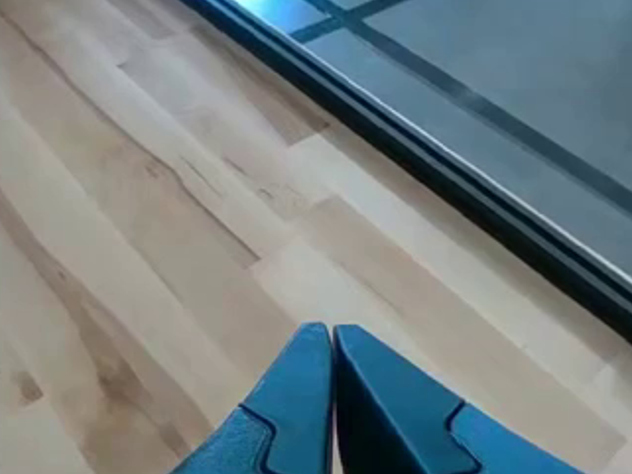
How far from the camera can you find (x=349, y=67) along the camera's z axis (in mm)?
2008

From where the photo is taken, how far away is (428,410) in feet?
0.24

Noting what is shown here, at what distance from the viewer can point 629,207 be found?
165.1 cm

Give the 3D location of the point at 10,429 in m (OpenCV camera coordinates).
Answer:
(-0.155, 0.098, 0.312)

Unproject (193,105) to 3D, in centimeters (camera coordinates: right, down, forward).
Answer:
(-9.5, -10.1, 48.8)

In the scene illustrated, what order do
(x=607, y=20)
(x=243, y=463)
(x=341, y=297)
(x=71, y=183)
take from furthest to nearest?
(x=607, y=20) → (x=71, y=183) → (x=341, y=297) → (x=243, y=463)

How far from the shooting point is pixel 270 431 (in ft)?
0.22

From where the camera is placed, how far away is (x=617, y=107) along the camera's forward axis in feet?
6.32

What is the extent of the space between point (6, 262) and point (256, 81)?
24.0 cm

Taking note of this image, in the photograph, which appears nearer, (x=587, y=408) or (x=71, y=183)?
(x=587, y=408)

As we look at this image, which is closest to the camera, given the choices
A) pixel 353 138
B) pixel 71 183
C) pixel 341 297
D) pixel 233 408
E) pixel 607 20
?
pixel 233 408

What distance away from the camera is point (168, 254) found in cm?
39.2

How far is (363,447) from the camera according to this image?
0.08 m

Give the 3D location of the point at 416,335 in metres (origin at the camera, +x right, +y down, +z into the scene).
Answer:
(0.057, 0.056, 0.367)

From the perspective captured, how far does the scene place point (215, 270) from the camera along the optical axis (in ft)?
1.27

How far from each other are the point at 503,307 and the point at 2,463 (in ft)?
0.94

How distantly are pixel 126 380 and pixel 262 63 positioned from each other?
299 millimetres

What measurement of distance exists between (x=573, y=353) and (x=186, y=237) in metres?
0.24

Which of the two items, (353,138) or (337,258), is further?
(353,138)

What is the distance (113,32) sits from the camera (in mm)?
548

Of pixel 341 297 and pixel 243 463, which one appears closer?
pixel 243 463

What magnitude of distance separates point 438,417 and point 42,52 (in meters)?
0.54

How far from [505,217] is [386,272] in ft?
0.28
